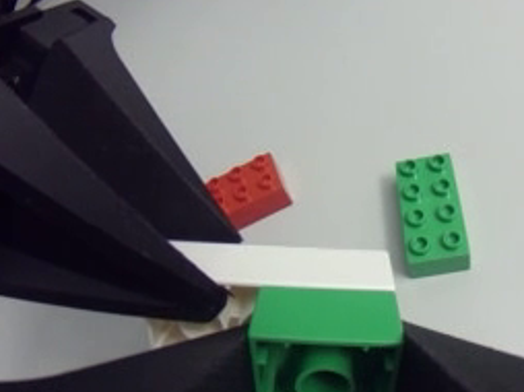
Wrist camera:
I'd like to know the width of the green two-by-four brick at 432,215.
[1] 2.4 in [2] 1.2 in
[2]
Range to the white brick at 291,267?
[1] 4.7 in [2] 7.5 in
[1]
